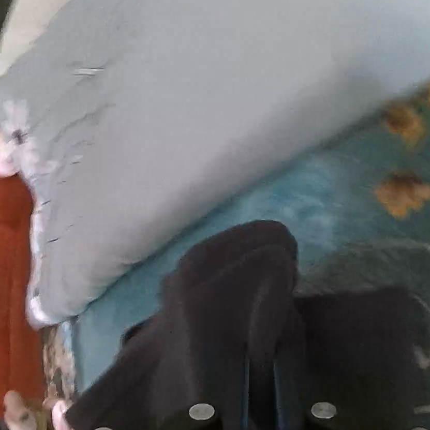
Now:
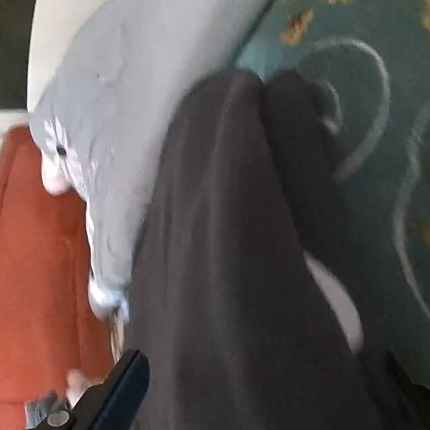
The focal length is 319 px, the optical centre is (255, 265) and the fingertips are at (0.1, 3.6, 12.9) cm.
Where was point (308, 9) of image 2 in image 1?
[427, 179]
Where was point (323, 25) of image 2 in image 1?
out of view
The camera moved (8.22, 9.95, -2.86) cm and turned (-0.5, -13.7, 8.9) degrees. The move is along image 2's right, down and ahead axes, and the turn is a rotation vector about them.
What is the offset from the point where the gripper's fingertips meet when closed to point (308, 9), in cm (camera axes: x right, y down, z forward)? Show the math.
Same point in image 1: (427, 179)
Lens distortion: noticeable, but triangulation still works here
Without the rotation = (427, 179) rotated by (0.5, 13.7, -8.9) degrees = (523, 124)
Disparity in x = 523 − 308 = 215 px
Pixels from centre = 523 − 255 = 268 px
Depth = (focal length × move right − pixels from centre × move ahead) ÷ disparity = (319 × 8.22 − 268 × (-2.86)) ÷ 215 = (2622.18 − (-766.48)) ÷ 215 = 3388.66 ÷ 215 = 15.8 cm
Right of the camera ≈ 3.6 cm
Down from the camera ≈ -17.0 cm
From the fingertips = (right, down, depth) − fingertips = (3.6, -17.0, 15.8) − (0.1, 3.6, 12.9) = (3.5, -20.6, 2.9) cm
Is that point where the fingertips would close? no
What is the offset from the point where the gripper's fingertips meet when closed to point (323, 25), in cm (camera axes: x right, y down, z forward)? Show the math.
Same point in image 1: out of view, so can't triangulate
Depth by eye ≈ 14.1 cm
Right of the camera ≈ 3.9 cm
Down from the camera ≈ -13.8 cm
From the fingertips = (right, down, depth) − fingertips = (3.9, -13.8, 14.1) − (0.1, 3.6, 12.9) = (3.8, -17.4, 1.2) cm
Is that point where the fingertips would close? no
